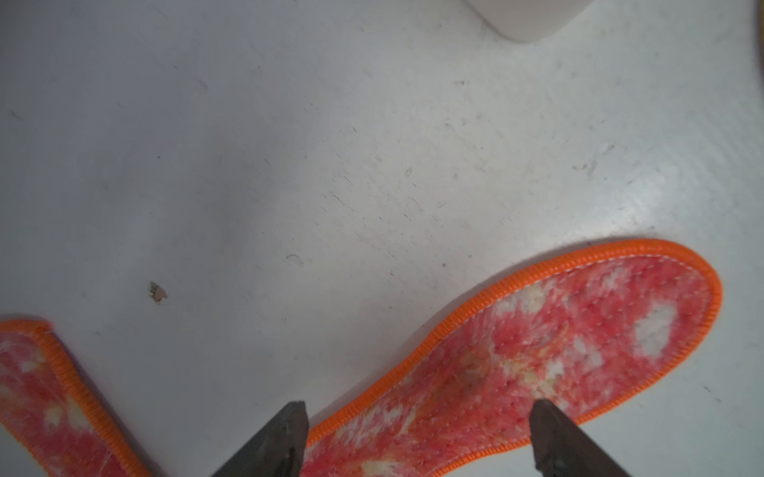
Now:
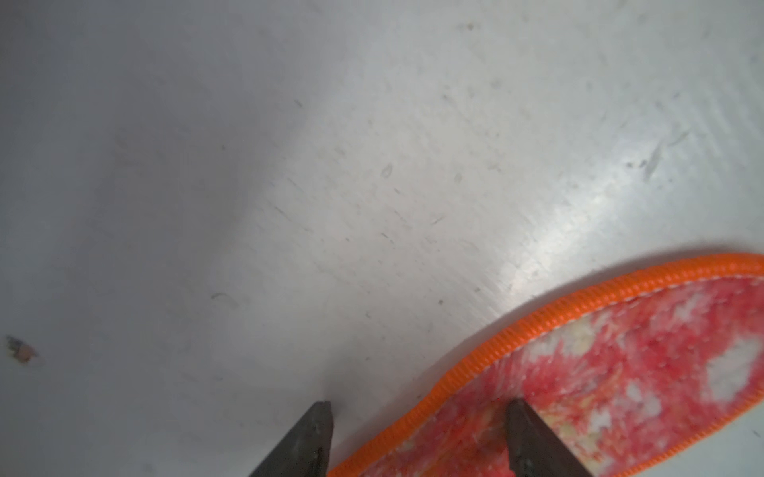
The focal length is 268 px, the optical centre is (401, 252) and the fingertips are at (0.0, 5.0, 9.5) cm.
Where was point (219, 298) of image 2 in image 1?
[291, 258]
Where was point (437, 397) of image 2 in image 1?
[430, 342]
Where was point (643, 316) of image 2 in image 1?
[580, 283]
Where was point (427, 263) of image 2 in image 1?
[434, 236]
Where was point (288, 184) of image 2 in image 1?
[343, 180]
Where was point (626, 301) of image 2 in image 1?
[566, 271]
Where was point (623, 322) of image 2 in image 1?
[564, 288]
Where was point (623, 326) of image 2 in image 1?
[565, 291]
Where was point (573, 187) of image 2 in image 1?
[535, 182]
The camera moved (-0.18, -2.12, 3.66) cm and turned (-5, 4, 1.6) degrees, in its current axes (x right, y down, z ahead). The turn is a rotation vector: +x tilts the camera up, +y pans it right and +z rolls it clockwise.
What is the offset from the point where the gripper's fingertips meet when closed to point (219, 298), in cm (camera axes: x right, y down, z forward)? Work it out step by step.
Same point in image 1: (291, 258)
Lens distortion: small
Without the rotation = (291, 258) rotated by (5, -4, -1.6) degrees = (268, 238)
Disparity in y = 238 - 298 = -60 px
Pixels from centre = 238 - 252 = -14 px
Depth = (focal length * move down - pixels from centre * move ahead) / disparity = (268 * (-2.12) - (-14) * 3.66) / (-60) = (-568.16 - (-51.24)) / (-60) = -516.92 / (-60) = 8.6 cm
Right of the camera = (x - centre x) * depth / focal length = (219 - 401) * 8.6 / 268 = -5.8 cm
Down from the camera = (y - centre y) * depth / focal length = (298 - 252) * 8.6 / 268 = 1.5 cm
From the fingertips = (right, down, depth) - fingertips = (-5.8, 1.5, 8.6) - (0.0, 5.0, 9.5) = (-5.8, -3.5, -0.9) cm
Between the fingers? no
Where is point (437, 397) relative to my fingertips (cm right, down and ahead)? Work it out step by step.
Same point in image 1: (430, 342)
Lens distortion: small
Without the rotation = (430, 342) rotated by (5, -4, -1.6) degrees = (413, 316)
Disparity in y = 316 - 397 = -81 px
Pixels from centre = 316 - 252 = 64 px
Depth = (focal length * move down - pixels from centre * move ahead) / disparity = (268 * (-2.12) - 64 * 3.66) / (-81) = (-568.16 - 234.24) / (-81) = -802.4 / (-81) = 9.9 cm
Right of the camera ≈ 1.3 cm
Down from the camera ≈ 5.0 cm
From the fingertips = (right, down, depth) - fingertips = (1.3, 5.0, 9.9) - (0.0, 5.0, 9.5) = (1.3, 0.0, 0.4) cm
Between the fingers? yes
